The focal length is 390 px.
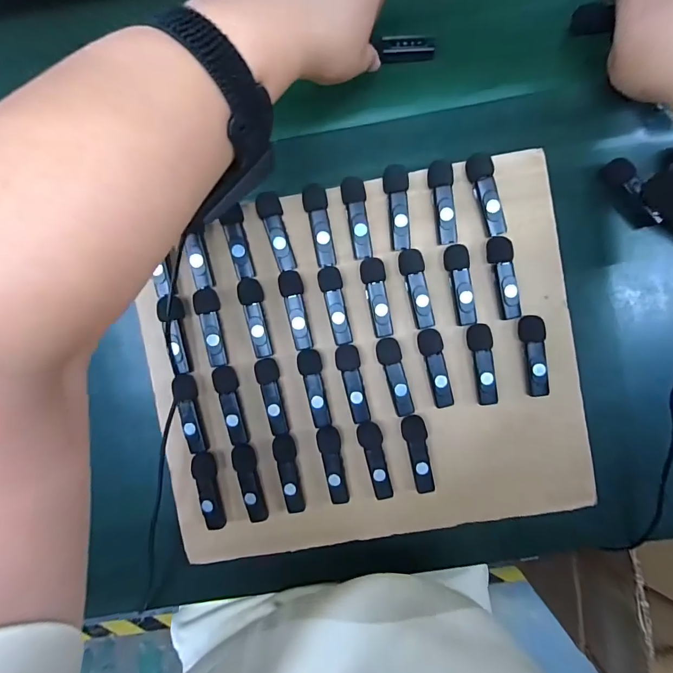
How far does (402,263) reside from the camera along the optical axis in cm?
30.8

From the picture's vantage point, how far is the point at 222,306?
0.328 m

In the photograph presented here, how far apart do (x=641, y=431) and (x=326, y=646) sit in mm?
303

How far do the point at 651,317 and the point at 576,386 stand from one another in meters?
0.100

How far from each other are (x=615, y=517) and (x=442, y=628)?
201 millimetres

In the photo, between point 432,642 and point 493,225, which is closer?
point 432,642

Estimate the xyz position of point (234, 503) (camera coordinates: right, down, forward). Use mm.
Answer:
(-88, 144, 333)

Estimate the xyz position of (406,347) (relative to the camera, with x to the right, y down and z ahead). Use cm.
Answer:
(5.8, 0.9, 32.3)

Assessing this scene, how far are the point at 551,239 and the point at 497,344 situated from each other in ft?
0.312

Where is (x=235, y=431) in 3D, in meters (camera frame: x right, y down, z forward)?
(-0.085, 0.080, 0.324)

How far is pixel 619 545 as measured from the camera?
344 millimetres

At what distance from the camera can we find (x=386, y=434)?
32.6 cm

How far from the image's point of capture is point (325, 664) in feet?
0.794

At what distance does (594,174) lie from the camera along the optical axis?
13.22 inches

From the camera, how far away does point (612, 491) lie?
0.346m

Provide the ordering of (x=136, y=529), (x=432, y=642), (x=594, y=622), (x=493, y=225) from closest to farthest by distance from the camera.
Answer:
(x=432, y=642), (x=493, y=225), (x=136, y=529), (x=594, y=622)

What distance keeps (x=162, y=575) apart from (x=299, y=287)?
0.957ft

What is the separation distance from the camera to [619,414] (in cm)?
34.3

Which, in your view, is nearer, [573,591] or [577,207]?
[577,207]

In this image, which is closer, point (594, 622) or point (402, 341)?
point (402, 341)

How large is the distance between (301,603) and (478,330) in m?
0.242

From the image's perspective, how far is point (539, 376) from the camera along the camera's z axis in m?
0.304

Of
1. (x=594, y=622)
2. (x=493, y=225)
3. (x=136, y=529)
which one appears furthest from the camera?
(x=594, y=622)
